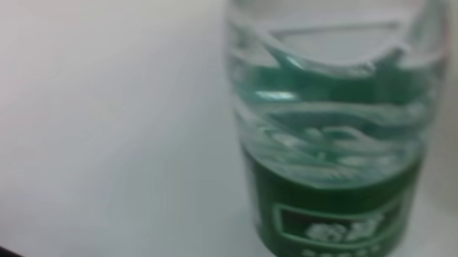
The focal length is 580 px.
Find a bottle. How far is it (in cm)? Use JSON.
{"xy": [351, 98], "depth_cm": 13.9}
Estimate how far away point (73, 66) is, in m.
0.31
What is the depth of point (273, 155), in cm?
15.9
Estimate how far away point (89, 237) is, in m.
0.25
